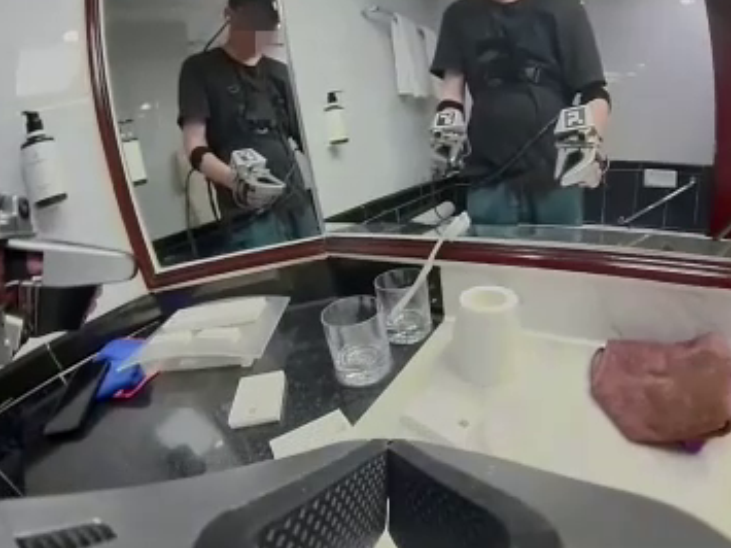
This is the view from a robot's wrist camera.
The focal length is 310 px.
From the image, estimate how long the cup at (x=363, y=349) really is.
11.5 centimetres
Looking at the cup at (x=363, y=349), how wide is it?
6.9 centimetres
which one is more distant the cup at (x=363, y=349) or the white toothbrush
the white toothbrush
